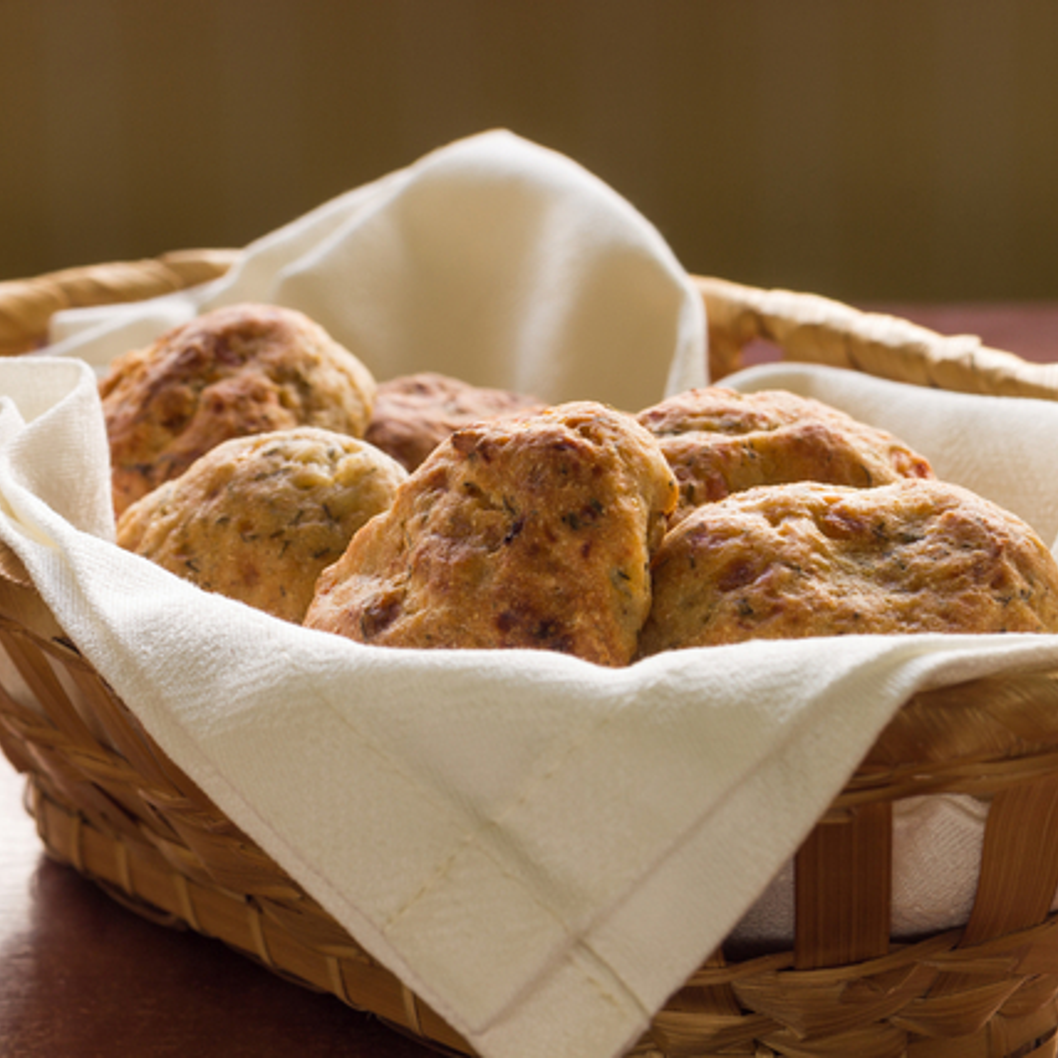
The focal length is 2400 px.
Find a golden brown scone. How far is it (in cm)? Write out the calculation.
Location: (848, 568)
Endpoints: (655, 573), (1056, 563)
Size in pixels = √((1056 − 655)² + (573 − 563)²) = 401 px
Actual size ≈ 7.3 cm
Depth = focal length × actual size ÷ size in pixels = 2400 × 7.3 ÷ 401 = 43.7 cm
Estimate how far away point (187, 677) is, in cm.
40.7
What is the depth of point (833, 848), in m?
0.395
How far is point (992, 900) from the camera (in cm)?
40.4
